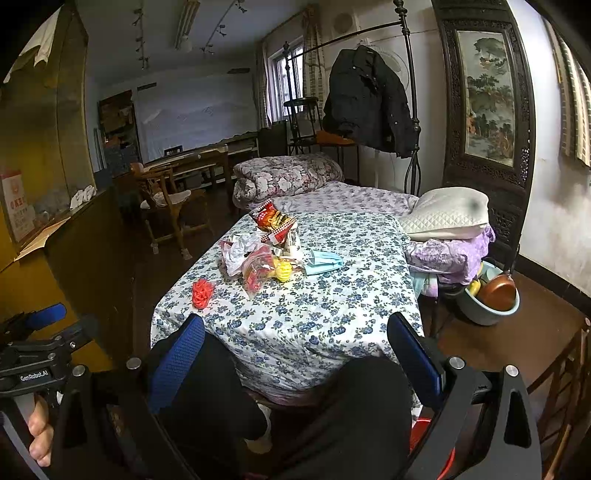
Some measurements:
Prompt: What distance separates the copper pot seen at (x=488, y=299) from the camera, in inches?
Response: 27.9 in.

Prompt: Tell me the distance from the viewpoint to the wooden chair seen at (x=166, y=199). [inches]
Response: 52.2 in.

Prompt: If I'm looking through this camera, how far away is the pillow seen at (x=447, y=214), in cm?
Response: 64.8 cm.

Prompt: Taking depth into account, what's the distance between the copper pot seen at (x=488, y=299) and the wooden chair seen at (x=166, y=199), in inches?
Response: 74.6 in.

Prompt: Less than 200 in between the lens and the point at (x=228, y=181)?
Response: Yes.

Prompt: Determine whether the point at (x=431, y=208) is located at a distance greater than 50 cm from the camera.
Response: Yes.

